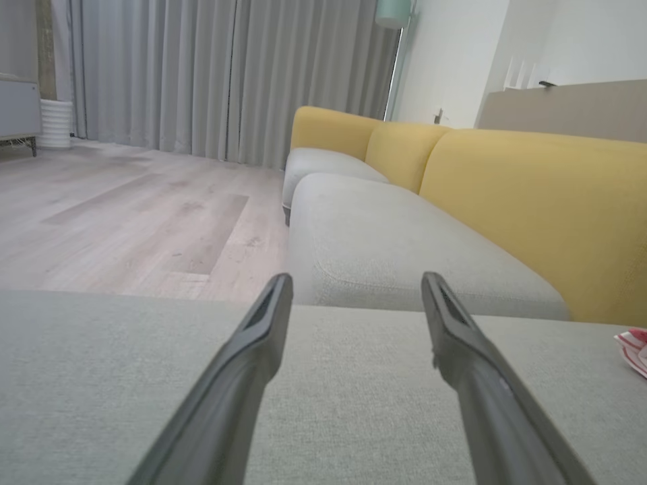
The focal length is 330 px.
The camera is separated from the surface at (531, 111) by 1.33 m.
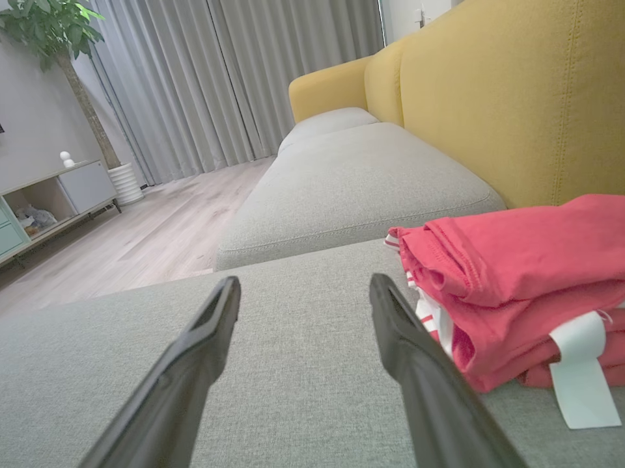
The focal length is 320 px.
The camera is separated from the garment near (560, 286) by 0.17 m.
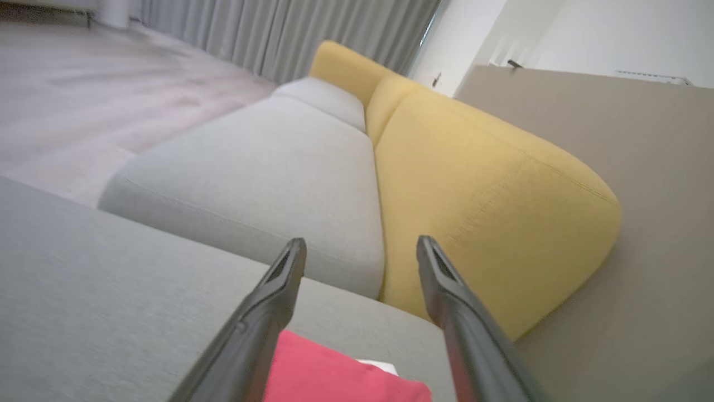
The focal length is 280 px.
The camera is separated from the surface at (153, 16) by 2.85 m.
